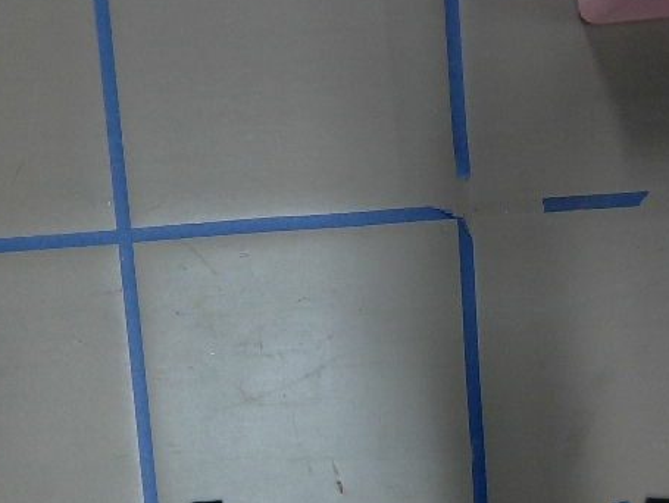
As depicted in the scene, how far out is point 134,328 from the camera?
1.638 feet

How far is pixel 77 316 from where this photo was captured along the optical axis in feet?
1.645

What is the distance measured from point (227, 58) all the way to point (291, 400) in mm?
246

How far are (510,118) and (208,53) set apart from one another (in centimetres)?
21.5

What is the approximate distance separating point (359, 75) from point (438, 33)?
6.2cm

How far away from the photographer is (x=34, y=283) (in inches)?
19.75

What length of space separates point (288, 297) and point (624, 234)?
243mm

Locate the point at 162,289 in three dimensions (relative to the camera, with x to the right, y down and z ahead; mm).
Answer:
(-122, 27, 496)

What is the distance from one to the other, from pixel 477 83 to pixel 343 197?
12.3 cm

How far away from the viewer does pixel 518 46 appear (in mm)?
467

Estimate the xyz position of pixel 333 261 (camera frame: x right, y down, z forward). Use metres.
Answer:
(-0.001, 0.007, 0.487)

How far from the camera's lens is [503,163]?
474mm

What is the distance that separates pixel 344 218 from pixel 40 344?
0.237 meters

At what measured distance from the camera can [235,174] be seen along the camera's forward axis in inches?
19.17

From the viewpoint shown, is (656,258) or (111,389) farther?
(111,389)

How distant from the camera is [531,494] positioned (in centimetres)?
48.9

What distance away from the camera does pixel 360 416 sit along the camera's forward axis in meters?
0.493

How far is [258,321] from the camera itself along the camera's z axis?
0.493 m

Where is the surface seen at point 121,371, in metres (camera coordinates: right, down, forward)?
(-0.153, 0.086, 0.502)
